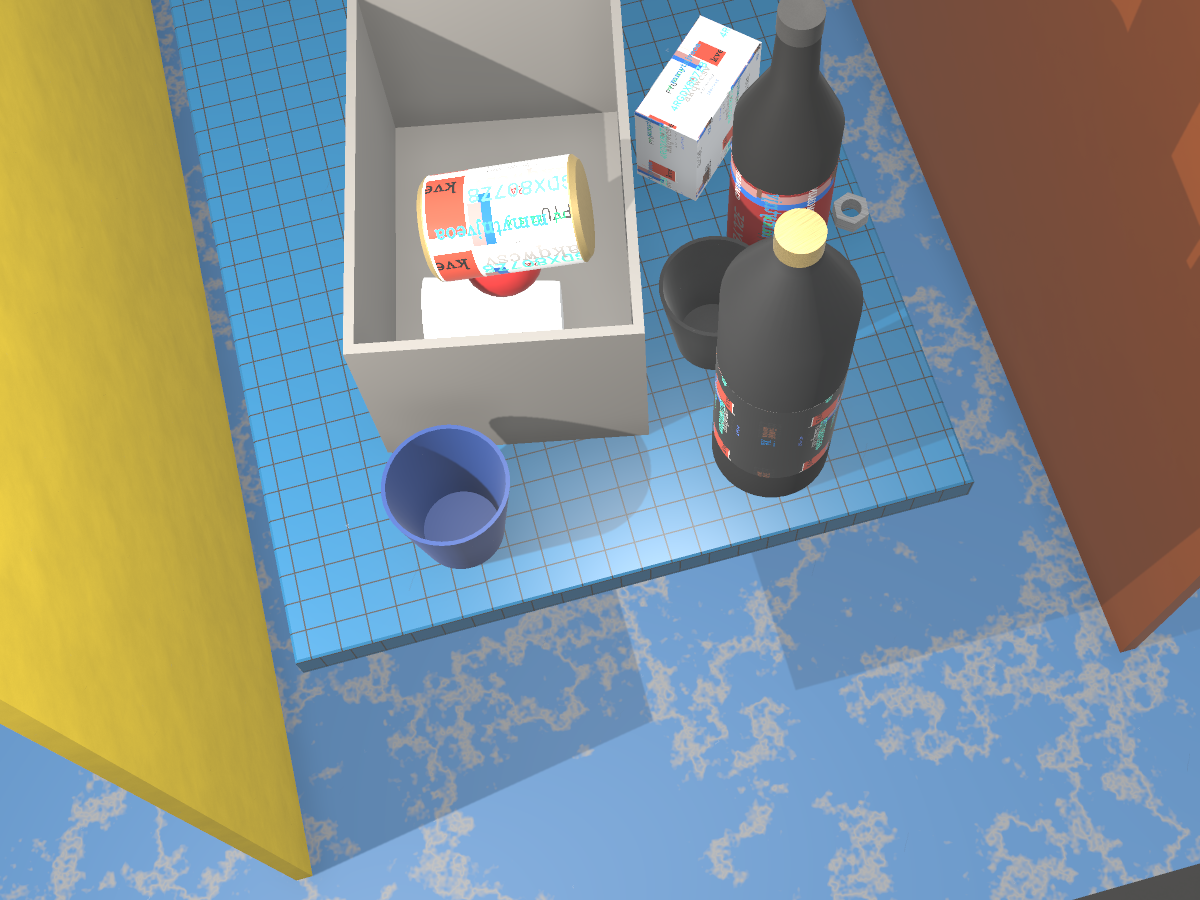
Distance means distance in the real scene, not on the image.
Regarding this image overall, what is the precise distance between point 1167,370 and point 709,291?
1.997 feet

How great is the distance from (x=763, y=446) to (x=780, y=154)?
19.8cm

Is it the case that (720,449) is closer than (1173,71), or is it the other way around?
(720,449)

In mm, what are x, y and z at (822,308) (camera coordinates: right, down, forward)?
(132, -84, 899)

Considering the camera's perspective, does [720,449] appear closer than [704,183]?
Yes

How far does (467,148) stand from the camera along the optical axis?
126.1 cm

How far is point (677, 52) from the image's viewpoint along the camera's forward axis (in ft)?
3.892

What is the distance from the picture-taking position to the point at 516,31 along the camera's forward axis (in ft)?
3.823

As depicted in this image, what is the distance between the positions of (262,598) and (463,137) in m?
0.884

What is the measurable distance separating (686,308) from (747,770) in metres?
0.833

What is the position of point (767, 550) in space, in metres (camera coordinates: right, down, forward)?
(0.215, 0.129, 1.948)

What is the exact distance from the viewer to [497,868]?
1812 mm

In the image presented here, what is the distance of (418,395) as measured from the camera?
1.071 m

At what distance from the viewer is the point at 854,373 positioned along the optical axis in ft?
3.837

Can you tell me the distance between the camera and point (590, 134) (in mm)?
1261

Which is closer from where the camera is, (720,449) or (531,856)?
(720,449)

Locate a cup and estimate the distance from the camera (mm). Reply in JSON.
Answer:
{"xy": [448, 494], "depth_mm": 1142}

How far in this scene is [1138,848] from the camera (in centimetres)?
178.6
